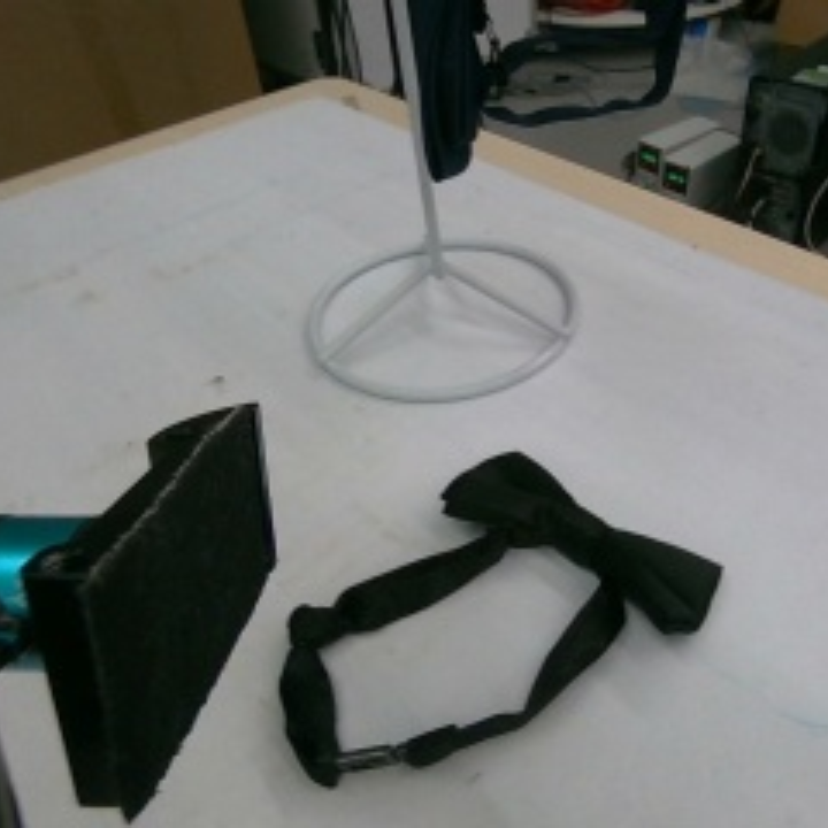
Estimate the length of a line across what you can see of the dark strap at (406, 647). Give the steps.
Actual size ≈ 11.7 cm
Endpoints: (286, 715), (614, 532)
Size in the image = sqrt((614 - 286)^2 + (715 - 532)^2) = 376 px
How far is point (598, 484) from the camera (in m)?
0.290
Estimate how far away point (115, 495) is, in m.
0.303
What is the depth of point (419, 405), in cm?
33.2
